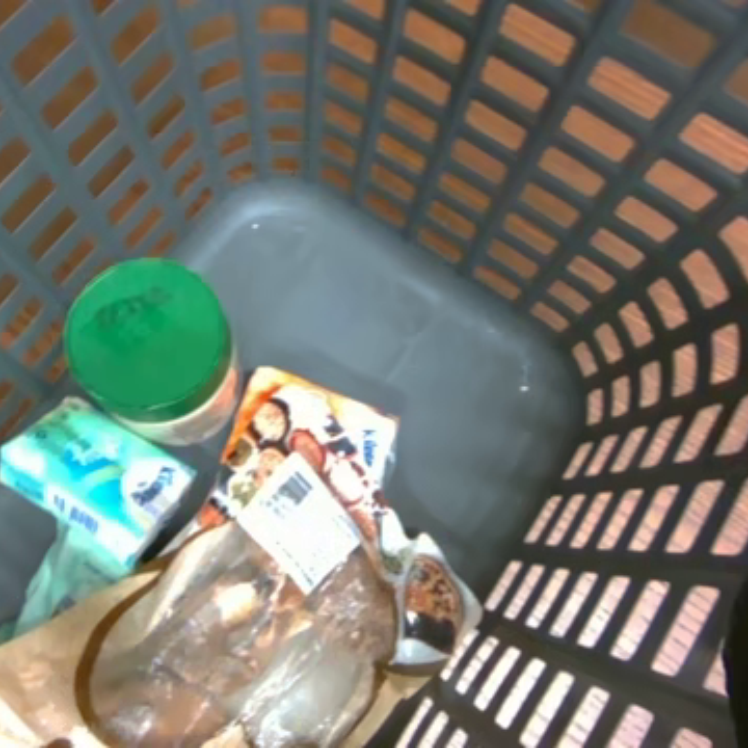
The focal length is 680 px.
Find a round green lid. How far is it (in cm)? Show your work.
Pixel: (144, 325)
Opposite edges: (91, 282), (207, 398)
Size in the image = √((207 − 91)² + (398 − 282)²) = 164 px
Actual size ≈ 6.8 cm
Distance = focal length × actual size ÷ size in the image = 680 × 6.8 ÷ 164 = 28.2 cm
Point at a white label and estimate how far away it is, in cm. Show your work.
Pixel: (298, 522)
Opposite edges: (265, 484), (339, 563)
Size in the image = √((339 − 265)² + (563 − 484)²) = 108 px
Actual size ≈ 4.7 cm
Distance = focal length × actual size ÷ size in the image = 680 × 4.7 ÷ 108 = 29.6 cm
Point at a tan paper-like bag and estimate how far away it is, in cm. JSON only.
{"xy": [19, 688], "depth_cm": 26.2}
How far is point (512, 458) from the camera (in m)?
0.35
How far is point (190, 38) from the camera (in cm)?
26.8
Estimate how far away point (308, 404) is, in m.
0.31
